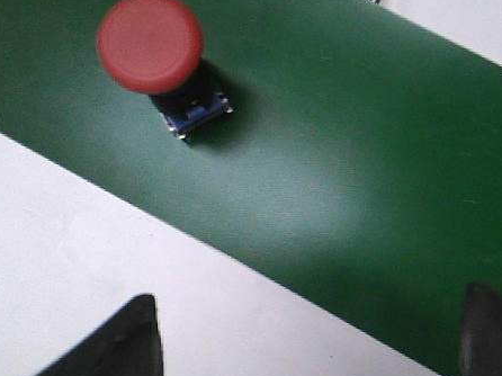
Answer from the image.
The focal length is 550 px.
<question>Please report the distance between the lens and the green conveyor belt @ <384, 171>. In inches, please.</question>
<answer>10.6 inches</answer>
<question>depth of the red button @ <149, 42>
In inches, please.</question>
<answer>7.4 inches</answer>
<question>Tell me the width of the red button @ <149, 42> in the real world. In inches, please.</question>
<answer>1.4 inches</answer>
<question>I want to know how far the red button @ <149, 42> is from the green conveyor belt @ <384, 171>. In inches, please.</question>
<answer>5.1 inches</answer>
